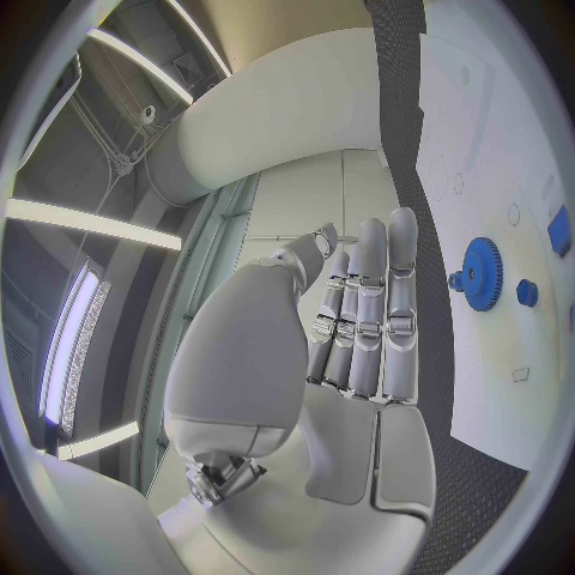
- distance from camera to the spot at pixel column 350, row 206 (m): 1.20
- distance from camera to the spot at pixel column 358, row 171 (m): 1.28
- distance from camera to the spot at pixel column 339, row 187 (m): 1.29
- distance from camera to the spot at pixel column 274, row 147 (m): 1.10
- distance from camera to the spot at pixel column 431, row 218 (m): 0.21
